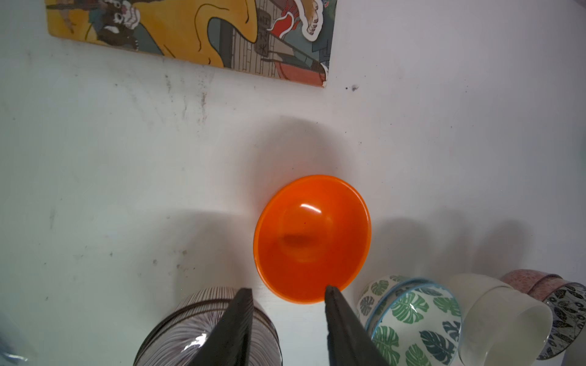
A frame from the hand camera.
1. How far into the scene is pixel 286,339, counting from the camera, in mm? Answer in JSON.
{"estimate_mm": 255}
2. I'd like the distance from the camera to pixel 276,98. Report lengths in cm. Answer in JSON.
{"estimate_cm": 21.0}
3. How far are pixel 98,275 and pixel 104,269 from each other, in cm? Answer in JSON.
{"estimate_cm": 0.8}
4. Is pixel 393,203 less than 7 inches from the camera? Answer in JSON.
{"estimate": false}
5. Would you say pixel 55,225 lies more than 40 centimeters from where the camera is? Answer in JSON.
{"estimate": false}
